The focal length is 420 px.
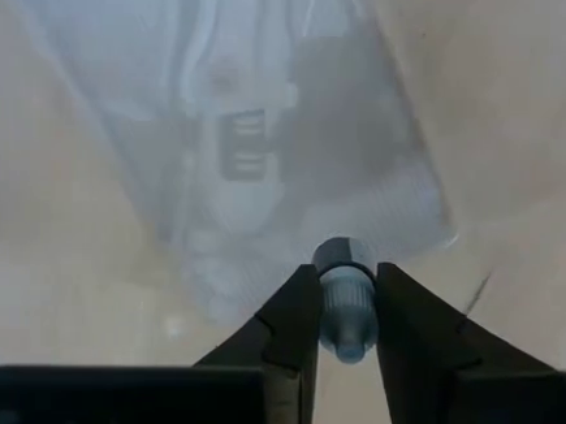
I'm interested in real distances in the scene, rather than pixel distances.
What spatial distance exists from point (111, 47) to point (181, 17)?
0.031 m

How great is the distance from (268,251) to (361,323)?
0.103 meters

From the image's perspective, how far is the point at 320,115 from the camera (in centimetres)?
17.1

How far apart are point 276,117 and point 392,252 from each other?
7.8cm

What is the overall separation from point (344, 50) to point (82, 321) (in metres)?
0.178

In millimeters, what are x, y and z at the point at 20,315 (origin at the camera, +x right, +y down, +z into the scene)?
(-131, 52, 216)

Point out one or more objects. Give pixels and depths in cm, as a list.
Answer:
- tiny grey-capped food coloring bottle (344,304): 9.3 cm

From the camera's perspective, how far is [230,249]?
0.193 meters

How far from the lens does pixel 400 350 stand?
7.3cm

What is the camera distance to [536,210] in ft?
0.570

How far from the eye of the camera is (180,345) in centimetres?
21.2

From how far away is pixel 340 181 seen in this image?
0.178 metres

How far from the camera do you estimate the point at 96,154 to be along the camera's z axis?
18.6 cm

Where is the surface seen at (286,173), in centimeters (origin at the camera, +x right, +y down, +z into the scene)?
(0.2, -1.6, 18.0)

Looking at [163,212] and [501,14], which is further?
[163,212]

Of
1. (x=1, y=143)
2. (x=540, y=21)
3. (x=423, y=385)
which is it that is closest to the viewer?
(x=423, y=385)

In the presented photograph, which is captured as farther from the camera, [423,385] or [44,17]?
[44,17]

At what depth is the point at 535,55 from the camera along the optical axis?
0.156 m
